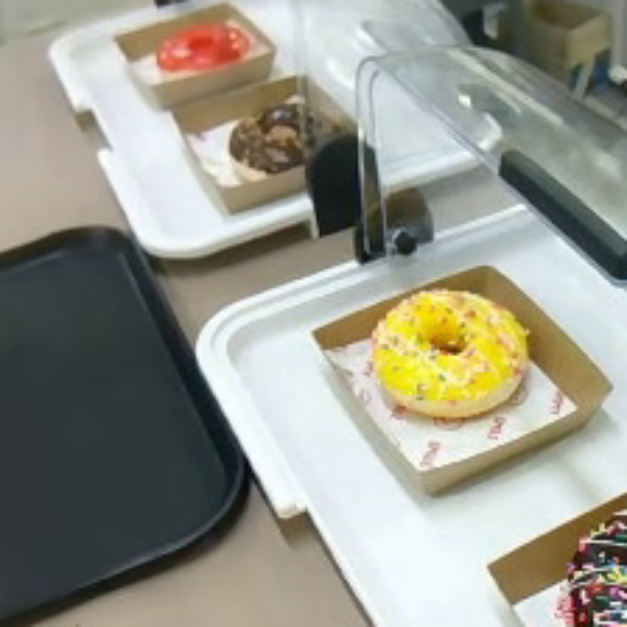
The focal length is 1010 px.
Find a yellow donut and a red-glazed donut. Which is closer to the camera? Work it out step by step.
Yellow donut: pixel (452, 354), depth ≈ 61.4 cm
Red-glazed donut: pixel (202, 46), depth ≈ 94.6 cm
Comparison: 61.4 < 94.6
Closer: yellow donut
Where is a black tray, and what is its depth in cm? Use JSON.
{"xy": [23, 438], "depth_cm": 61.2}
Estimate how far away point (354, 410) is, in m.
0.606
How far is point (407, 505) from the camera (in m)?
0.554
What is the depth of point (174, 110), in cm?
89.0
